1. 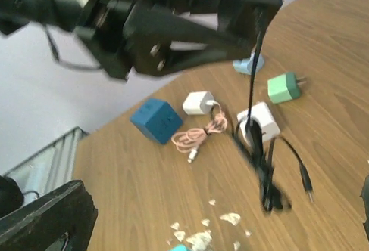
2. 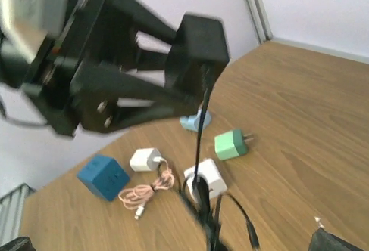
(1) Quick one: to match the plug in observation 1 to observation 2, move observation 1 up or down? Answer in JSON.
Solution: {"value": "down"}
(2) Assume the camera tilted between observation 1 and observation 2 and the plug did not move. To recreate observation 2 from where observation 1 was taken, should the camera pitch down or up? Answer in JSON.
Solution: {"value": "up"}
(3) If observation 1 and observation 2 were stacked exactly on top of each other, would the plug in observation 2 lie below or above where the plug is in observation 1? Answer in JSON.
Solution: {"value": "below"}
